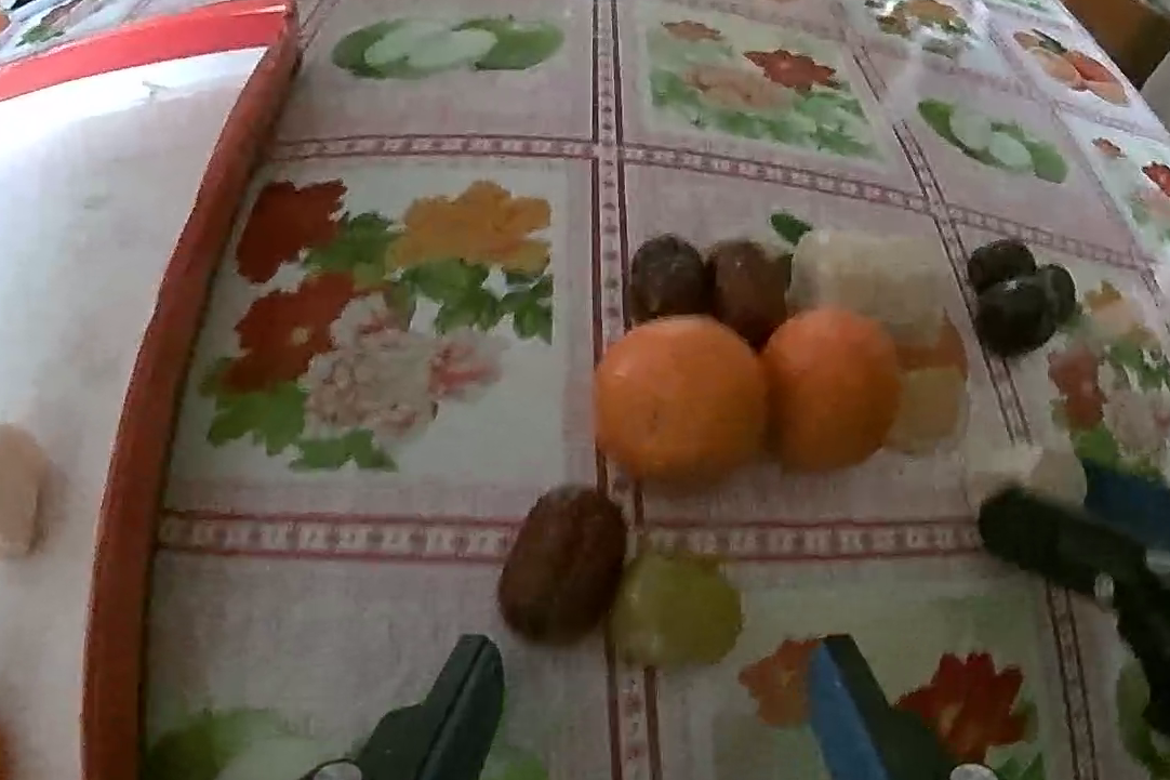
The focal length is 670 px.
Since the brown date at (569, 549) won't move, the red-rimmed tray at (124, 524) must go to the right in the image to meet it.
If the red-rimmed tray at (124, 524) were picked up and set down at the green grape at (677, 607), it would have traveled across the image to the right.
